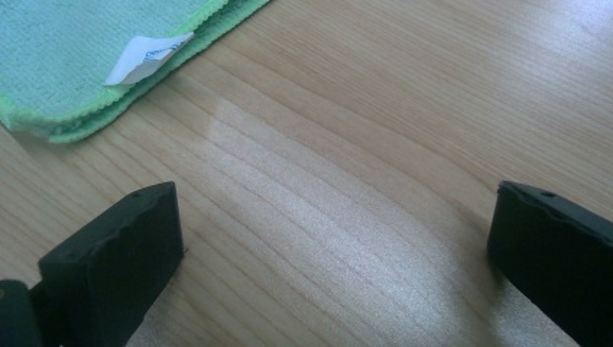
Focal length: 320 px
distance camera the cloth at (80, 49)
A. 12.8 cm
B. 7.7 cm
A
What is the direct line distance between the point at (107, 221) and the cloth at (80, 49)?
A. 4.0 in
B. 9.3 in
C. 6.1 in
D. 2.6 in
A
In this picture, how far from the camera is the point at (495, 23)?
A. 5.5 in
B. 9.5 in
A
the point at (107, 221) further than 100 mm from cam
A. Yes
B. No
B
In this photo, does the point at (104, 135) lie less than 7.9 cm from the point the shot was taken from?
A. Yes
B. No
B
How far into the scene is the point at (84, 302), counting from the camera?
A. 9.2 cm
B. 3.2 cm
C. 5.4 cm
C
